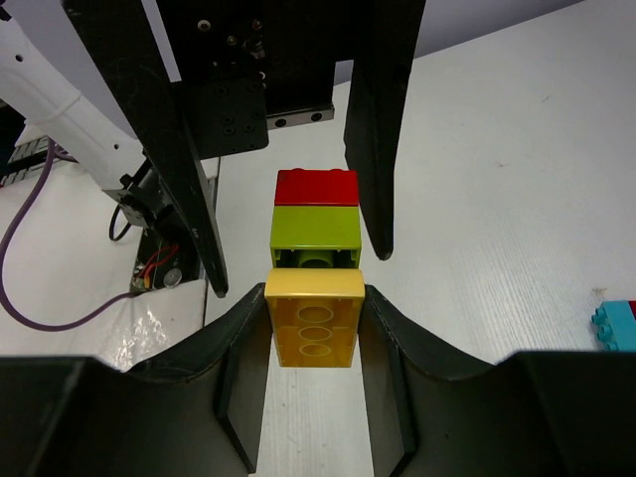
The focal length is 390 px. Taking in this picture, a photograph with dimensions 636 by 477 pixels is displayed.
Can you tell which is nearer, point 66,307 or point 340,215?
point 340,215

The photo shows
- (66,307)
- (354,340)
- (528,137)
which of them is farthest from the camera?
(66,307)

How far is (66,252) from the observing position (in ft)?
2.265

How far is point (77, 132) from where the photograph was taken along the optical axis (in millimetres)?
426

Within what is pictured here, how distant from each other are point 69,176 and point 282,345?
0.876 m

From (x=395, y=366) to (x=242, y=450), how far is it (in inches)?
1.64

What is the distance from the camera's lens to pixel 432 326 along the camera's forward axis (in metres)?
0.411

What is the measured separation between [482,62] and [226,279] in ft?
2.028

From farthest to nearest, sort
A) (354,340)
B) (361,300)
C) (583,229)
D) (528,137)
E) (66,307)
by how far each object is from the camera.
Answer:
(66,307) → (528,137) → (583,229) → (354,340) → (361,300)

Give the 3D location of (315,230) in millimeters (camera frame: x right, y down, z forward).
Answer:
(0, -2, 137)

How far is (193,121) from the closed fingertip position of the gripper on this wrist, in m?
0.093

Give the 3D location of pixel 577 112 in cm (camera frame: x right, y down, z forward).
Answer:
(34.4, -16.2, 50.5)

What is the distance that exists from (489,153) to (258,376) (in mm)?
495

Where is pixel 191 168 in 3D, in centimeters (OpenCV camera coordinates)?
(-4.7, -2.6, 14.9)

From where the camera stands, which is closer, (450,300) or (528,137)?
(450,300)

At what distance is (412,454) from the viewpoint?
0.067m

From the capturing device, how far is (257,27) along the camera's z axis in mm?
148

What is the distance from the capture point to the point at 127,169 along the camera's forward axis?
18.73 inches

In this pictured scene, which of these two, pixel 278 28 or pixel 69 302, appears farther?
pixel 69 302

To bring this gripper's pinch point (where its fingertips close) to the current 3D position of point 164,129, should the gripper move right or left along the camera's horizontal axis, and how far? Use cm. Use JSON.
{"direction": "left", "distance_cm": 5.4}

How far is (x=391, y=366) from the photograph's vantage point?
7.6cm

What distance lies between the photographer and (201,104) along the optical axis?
0.545ft

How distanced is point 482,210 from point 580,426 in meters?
0.478

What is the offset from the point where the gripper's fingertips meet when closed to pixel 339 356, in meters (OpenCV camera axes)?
(0.010, 0.027, 0.007)

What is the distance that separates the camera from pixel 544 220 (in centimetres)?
43.7

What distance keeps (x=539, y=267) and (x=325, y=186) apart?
13.87 inches

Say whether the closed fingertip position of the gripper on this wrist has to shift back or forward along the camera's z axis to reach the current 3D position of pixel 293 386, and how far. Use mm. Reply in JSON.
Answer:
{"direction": "forward", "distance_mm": 275}
